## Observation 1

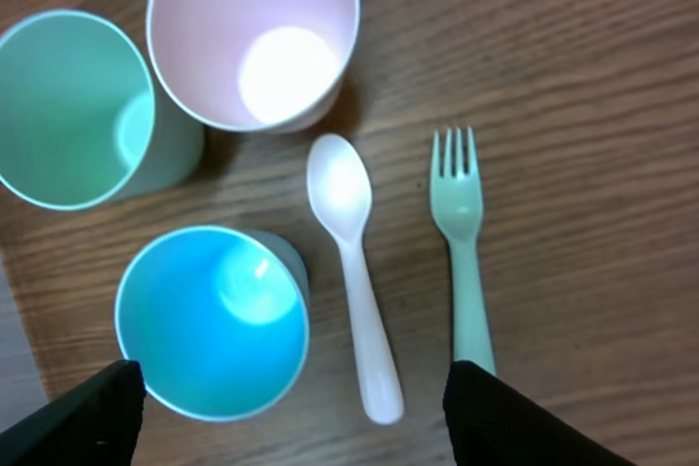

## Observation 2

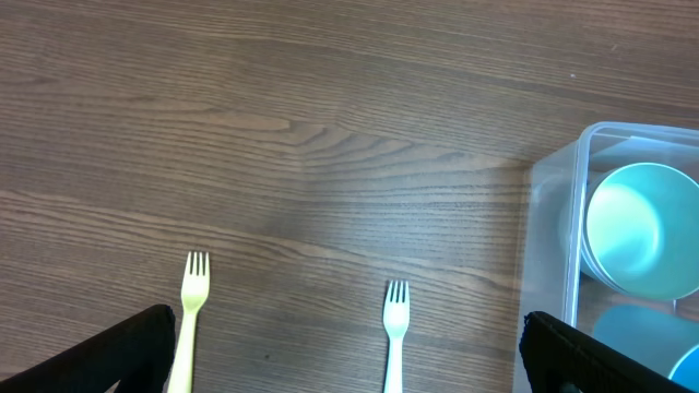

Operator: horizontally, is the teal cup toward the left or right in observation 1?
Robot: left
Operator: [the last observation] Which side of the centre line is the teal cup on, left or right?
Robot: right
